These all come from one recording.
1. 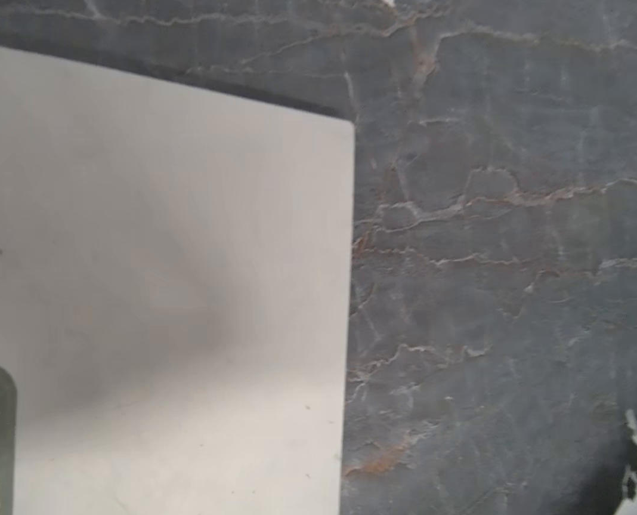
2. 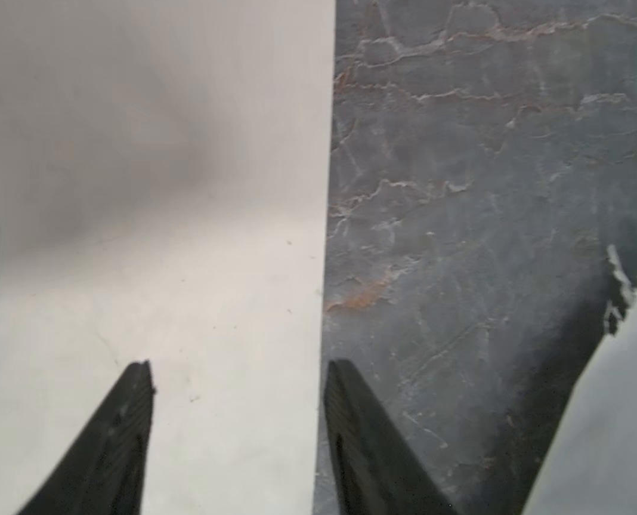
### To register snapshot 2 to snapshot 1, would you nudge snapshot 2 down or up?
down

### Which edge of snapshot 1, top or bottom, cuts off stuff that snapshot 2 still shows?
bottom

